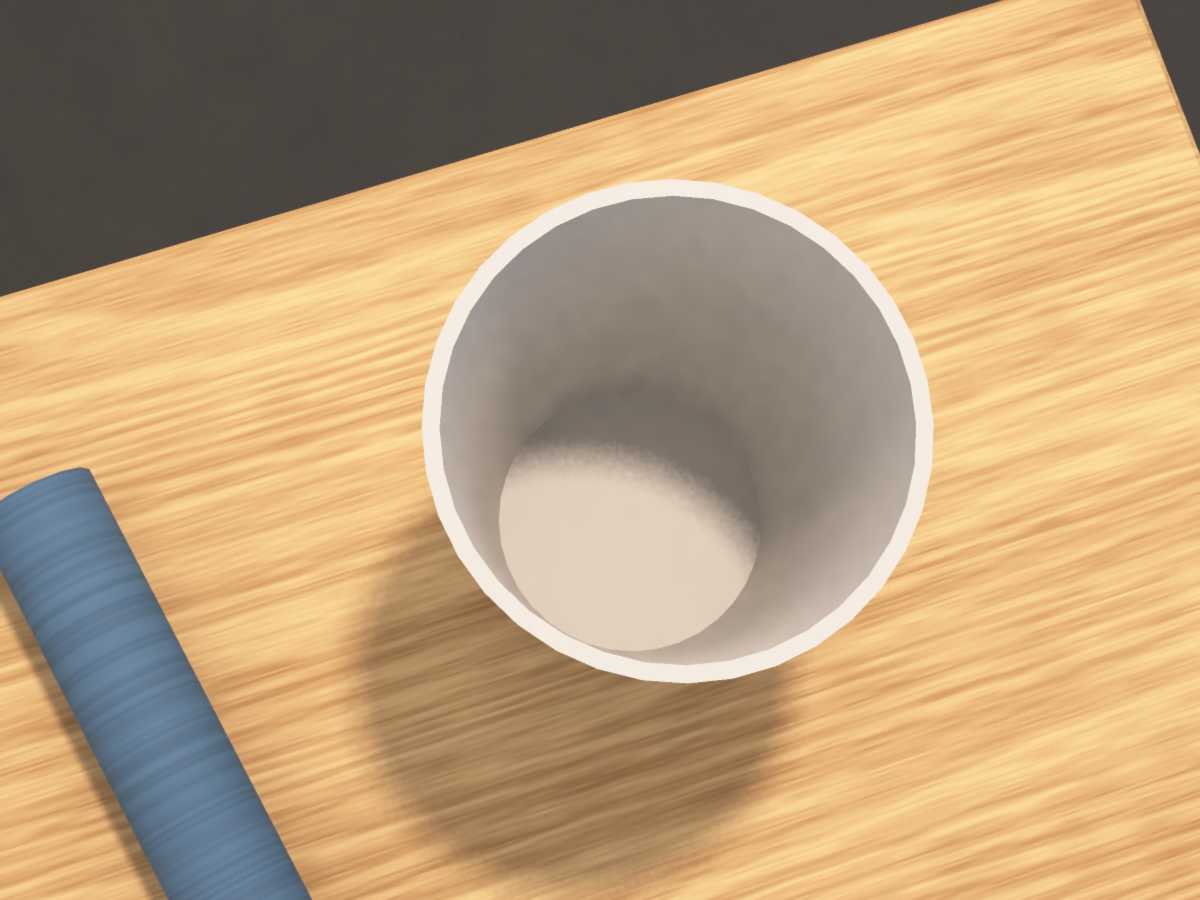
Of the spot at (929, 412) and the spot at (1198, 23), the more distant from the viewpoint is the spot at (1198, 23).
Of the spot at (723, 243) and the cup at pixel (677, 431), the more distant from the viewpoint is the cup at pixel (677, 431).
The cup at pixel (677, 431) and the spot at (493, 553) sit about 0.063 metres from each other.
